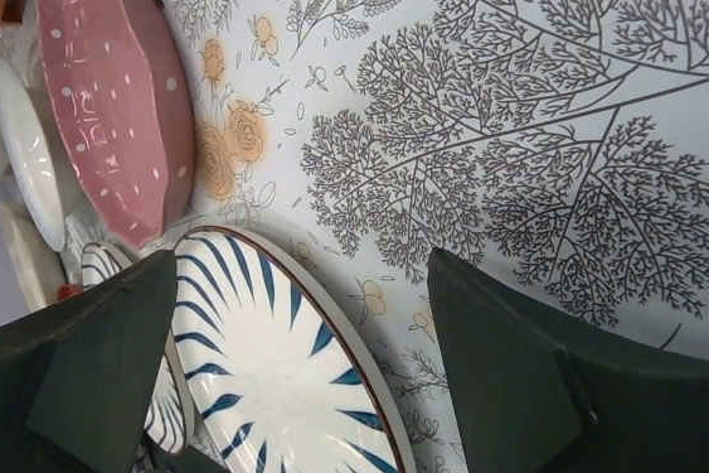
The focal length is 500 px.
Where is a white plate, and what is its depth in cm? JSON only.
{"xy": [30, 157], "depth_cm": 49.6}
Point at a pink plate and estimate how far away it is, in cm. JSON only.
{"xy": [111, 62], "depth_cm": 31.0}
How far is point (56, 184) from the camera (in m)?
0.40
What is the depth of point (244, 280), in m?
0.26
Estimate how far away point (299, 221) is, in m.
0.22
